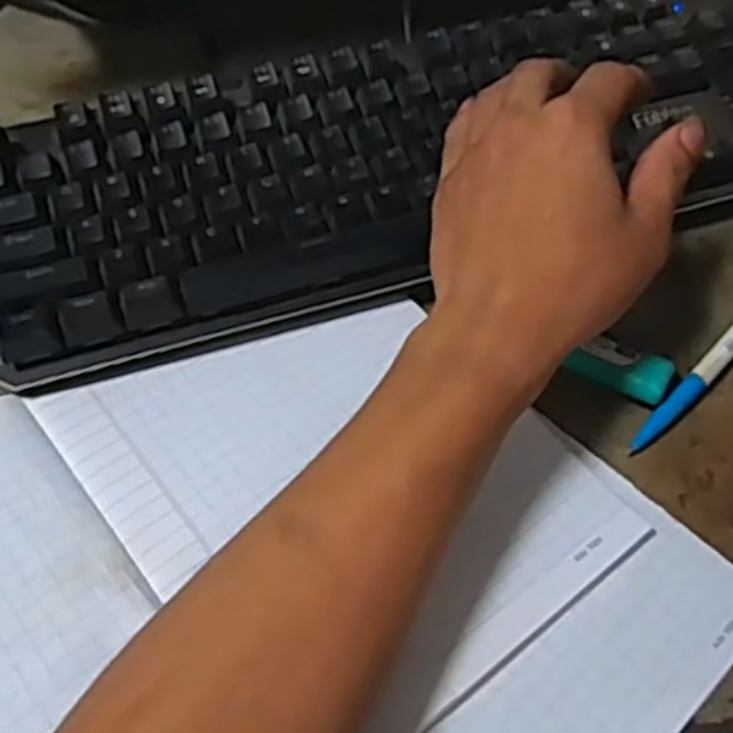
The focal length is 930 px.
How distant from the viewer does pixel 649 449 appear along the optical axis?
36.6 centimetres

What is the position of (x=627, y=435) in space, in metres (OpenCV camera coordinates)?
(0.107, 0.028, 0.370)

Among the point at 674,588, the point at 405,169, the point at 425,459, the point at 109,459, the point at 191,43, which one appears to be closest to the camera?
the point at 425,459

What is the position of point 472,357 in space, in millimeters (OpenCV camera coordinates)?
(36, -3, 310)

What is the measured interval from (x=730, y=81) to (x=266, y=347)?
26.5 cm

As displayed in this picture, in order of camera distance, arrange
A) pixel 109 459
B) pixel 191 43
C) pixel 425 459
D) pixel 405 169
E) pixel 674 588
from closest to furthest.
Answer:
pixel 425 459 < pixel 674 588 < pixel 109 459 < pixel 405 169 < pixel 191 43

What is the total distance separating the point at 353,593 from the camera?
273mm

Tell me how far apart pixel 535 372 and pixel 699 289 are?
0.141 metres

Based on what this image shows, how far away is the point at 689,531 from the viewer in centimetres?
34.2

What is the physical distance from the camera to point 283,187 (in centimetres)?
41.1

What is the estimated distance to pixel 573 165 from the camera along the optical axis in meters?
0.325

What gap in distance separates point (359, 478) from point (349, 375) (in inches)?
3.78

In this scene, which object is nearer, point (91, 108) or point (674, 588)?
point (674, 588)

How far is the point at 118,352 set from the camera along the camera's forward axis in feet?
1.273

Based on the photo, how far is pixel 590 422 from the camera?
375 mm

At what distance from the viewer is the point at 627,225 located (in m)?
0.331

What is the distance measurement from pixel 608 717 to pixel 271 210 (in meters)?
0.243

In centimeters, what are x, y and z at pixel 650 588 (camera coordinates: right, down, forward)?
(10.4, 8.2, 33.1)

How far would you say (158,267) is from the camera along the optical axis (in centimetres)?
39.0

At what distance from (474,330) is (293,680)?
0.417ft

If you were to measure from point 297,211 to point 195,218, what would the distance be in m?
0.043

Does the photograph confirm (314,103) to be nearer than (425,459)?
No

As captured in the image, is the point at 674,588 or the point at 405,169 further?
the point at 405,169
